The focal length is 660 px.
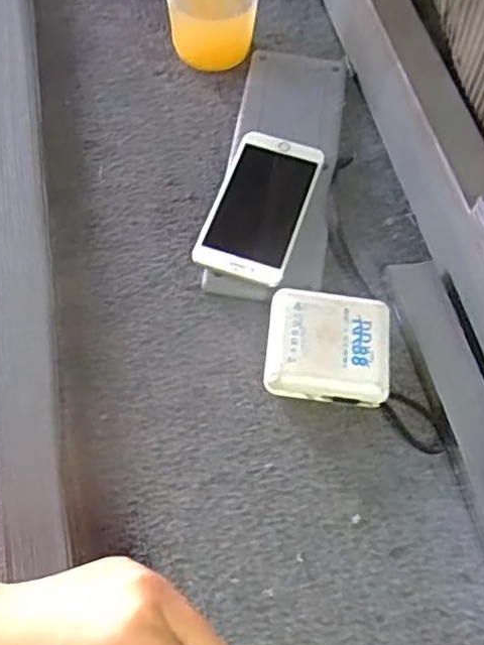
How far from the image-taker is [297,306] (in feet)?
1.677

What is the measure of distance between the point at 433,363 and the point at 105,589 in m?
0.324

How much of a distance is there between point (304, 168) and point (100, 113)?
0.207 meters

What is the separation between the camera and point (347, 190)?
608 mm

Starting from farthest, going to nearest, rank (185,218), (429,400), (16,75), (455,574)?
(16,75)
(185,218)
(429,400)
(455,574)

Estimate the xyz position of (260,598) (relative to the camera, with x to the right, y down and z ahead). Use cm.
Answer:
(1.2, 18.4, 43.6)

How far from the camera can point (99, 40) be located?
0.692 m

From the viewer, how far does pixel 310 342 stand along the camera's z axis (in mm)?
494

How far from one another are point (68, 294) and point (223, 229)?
14.1 cm

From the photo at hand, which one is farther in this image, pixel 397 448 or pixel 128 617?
pixel 397 448

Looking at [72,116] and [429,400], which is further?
[72,116]

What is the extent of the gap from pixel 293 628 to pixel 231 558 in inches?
2.34

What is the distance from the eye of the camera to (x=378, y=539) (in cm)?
45.9

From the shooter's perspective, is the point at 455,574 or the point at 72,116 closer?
the point at 455,574

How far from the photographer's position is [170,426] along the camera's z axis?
1.605 ft

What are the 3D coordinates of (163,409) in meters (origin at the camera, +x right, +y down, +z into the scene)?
(-0.059, 0.066, 0.495)

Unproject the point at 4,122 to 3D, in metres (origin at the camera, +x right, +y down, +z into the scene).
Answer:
(-0.225, -0.190, 0.624)

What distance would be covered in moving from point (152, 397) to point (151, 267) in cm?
11.9

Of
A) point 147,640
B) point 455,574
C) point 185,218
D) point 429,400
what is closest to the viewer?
point 147,640

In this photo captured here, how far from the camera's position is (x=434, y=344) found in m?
0.527

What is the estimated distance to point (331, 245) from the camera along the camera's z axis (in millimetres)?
578

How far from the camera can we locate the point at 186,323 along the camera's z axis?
53.5 cm

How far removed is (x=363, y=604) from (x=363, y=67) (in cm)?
48.7
